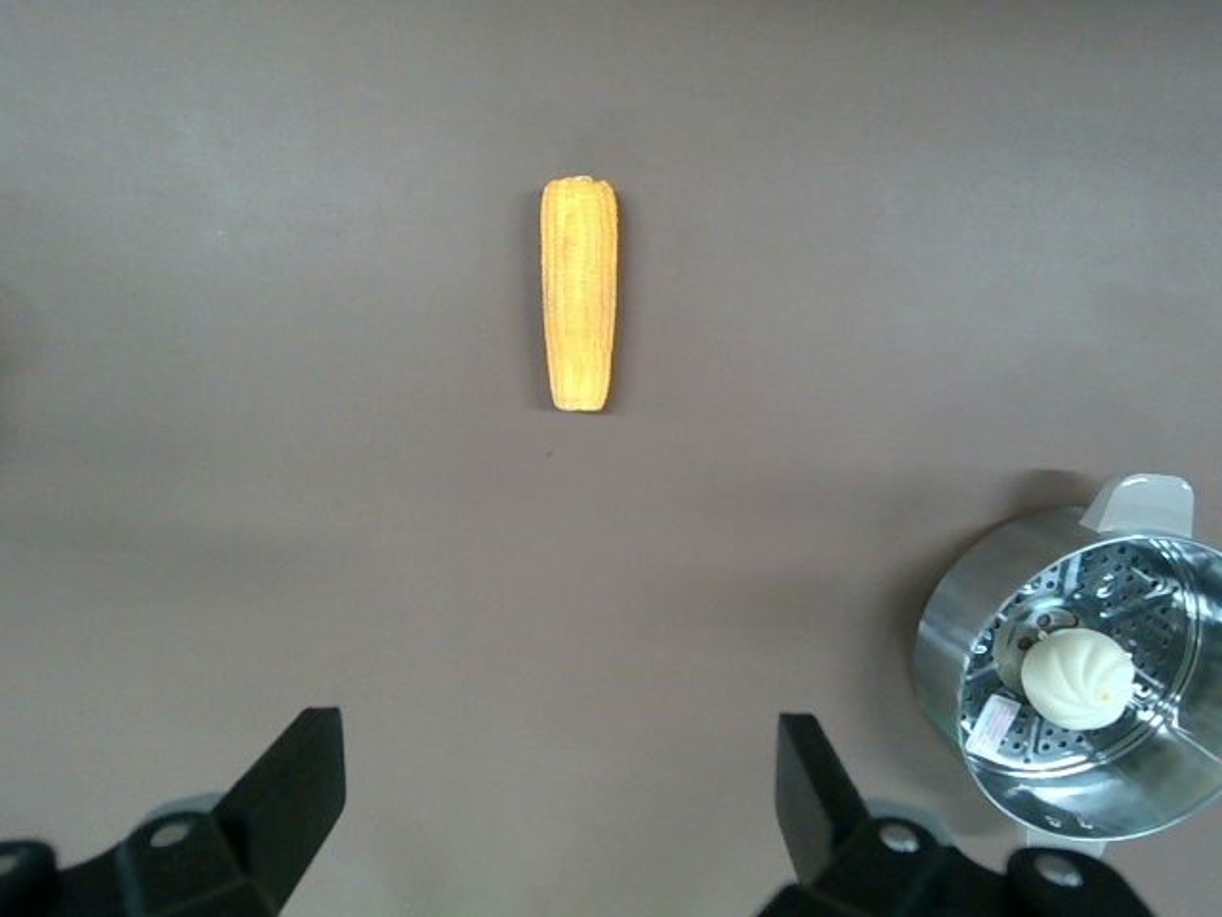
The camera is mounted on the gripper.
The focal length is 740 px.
Can you work out the 3D position of the white bun relative to the camera? Please use x right, y down, z forward and give the numbers in meters.
(0.349, 0.164, 0.552)
Please provide the camera-relative position of the corn as an (x, y, z) triple in meters, using the convention x right, y down, z forward.
(-0.025, -0.110, 0.483)
